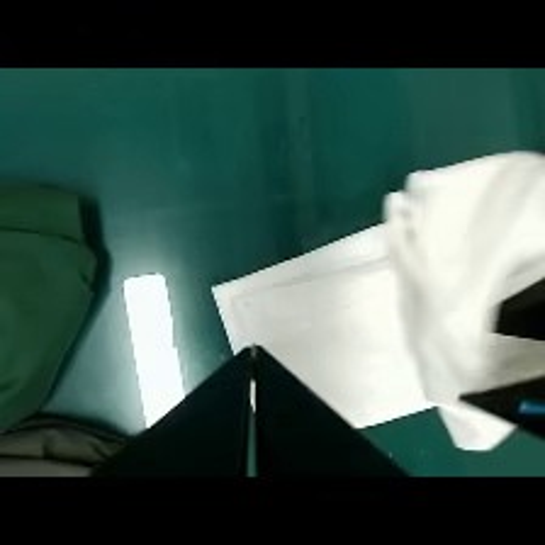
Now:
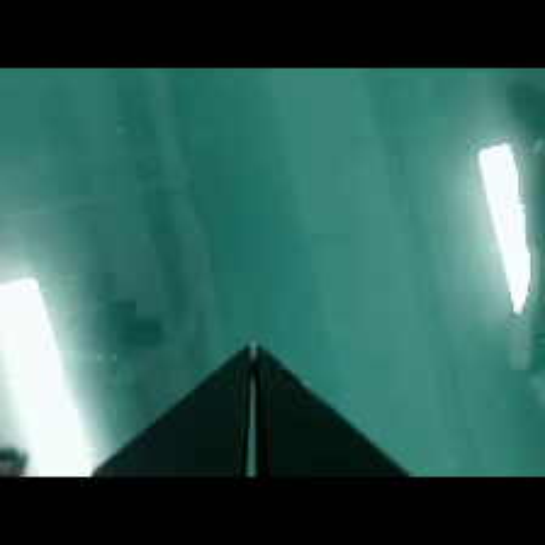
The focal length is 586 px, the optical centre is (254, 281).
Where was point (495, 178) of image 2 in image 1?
out of view
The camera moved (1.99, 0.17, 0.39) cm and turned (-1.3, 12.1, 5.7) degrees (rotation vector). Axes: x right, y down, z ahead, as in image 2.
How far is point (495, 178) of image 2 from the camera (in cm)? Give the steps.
In image 1: out of view, so can't triangulate
Depth: about 43.6 cm
